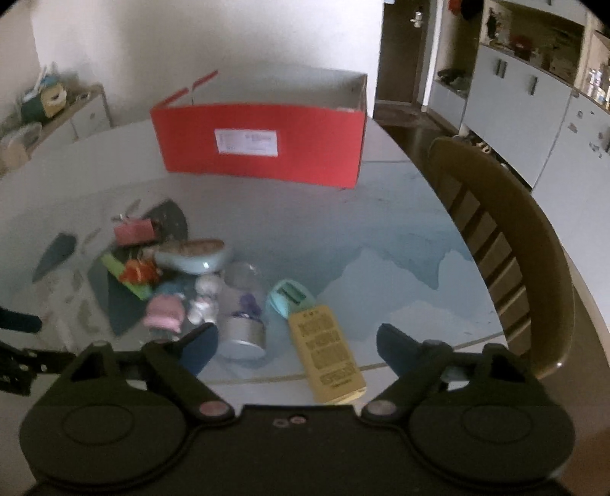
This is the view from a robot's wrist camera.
**Question:** Which lies at a shorter distance from the camera: the open red box at <259, 140> or pixel <384, 66>?
**Answer:** That's the open red box at <259, 140>.

**Question:** Give me the range from the camera to the wooden chair at <507, 244>.
**Answer:** Estimated at 34.1cm.

**Question:** Quick one: depth of the small teal gadget at <291, 300>?
**Answer:** Roughly 21.3cm.

**Question:** Given the yellow box at <327, 355> and the round table at <400, 213>, return the one closer to the camera.
**Answer:** The yellow box is the nearer one.

